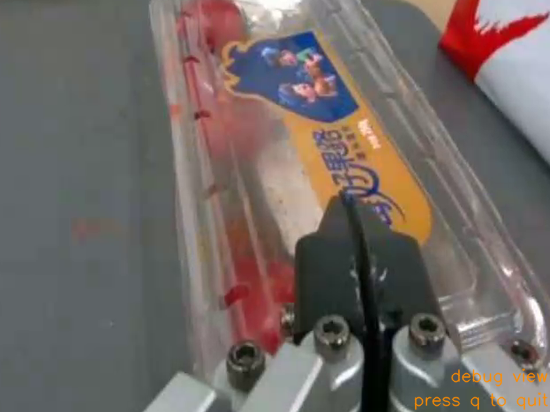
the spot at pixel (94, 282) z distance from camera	15.4 centimeters
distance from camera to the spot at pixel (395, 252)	11.3 centimeters
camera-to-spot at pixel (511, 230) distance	25.2 centimeters
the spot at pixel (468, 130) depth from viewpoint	32.1 centimeters
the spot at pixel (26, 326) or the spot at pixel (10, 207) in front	the spot at pixel (26, 326)
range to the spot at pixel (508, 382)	7.2 centimeters
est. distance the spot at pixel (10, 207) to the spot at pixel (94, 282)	4.0 centimeters
